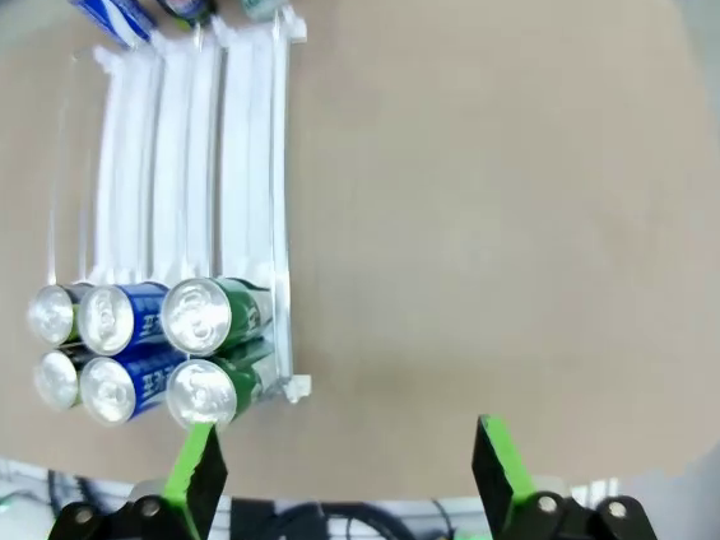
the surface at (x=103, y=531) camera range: 0.082 m
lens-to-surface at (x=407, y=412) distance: 0.420 m
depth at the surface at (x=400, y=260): 0.426 m
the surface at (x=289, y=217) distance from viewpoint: 0.433 m
